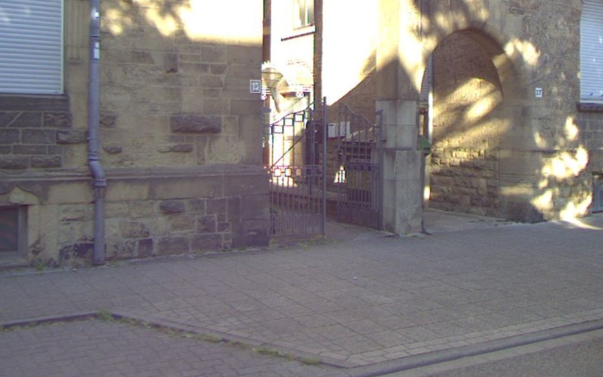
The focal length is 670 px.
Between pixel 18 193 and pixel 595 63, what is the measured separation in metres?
10.3

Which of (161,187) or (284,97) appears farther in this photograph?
(284,97)

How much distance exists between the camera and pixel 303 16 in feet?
63.9

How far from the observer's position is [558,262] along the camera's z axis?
26.6 feet

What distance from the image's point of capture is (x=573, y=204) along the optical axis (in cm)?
1192

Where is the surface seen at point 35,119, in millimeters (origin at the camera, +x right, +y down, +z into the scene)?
(-2863, -711, 7090)

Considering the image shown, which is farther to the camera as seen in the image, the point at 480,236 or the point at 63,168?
the point at 480,236

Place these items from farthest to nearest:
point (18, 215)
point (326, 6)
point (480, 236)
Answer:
point (326, 6), point (480, 236), point (18, 215)

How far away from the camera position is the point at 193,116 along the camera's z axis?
26.2ft

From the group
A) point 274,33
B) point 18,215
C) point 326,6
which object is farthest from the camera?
point 274,33

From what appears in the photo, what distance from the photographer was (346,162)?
10.4 meters

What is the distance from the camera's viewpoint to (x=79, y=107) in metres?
7.29

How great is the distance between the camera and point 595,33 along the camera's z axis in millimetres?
12371

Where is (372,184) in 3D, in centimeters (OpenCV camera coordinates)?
(105, -6, 1008)

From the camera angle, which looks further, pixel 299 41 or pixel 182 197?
pixel 299 41

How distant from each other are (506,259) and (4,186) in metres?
5.69

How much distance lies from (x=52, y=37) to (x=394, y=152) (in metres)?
4.89

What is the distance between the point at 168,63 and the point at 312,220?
3101 millimetres

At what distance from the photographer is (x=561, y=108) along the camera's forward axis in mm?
11618

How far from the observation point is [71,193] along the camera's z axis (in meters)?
7.27

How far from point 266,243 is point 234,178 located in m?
0.97

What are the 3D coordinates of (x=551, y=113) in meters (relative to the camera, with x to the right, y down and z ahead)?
(4.26, -1.24, 11.51)

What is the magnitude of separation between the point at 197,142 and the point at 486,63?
238 inches
